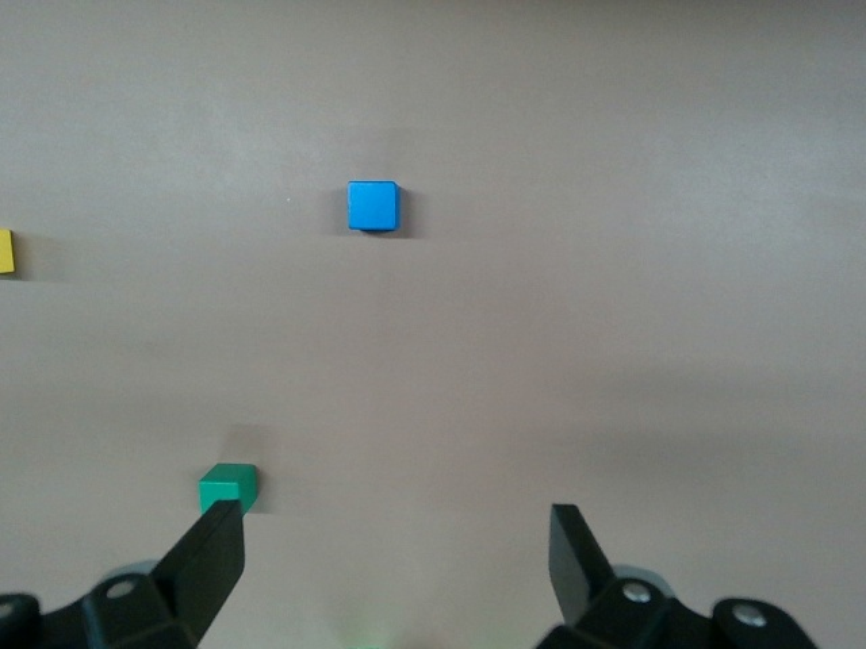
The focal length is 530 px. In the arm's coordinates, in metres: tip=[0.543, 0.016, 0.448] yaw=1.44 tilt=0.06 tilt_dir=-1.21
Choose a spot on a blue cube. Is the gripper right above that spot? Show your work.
Blue cube: pixel (374, 206)
Going straight down, the gripper lands at: (444, 321)
Gap right in the picture: about -0.069 m
Gap up in the picture: about 0.128 m
Picture right, in the arm's axes = (cos(yaw), sin(yaw)) = (cos(1.44), sin(1.44)) = (0.130, 0.991)
Picture up, in the arm's axes = (-sin(yaw), cos(yaw)) = (-0.991, 0.130)
Move = gap right * picture right + gap up * picture up = -0.069 * (0.130, 0.991) + 0.128 * (-0.991, 0.130) = (-0.136, -0.052) m
Target = tip + move = (0.543, 0.016) + (-0.136, -0.052) = (0.407, -0.036) m
Length of the move = sqrt((-0.136)^2 + (-0.052)^2) = 0.146 m
Lined up (within 0.02 m)? 0.146 >= 0.02, so no
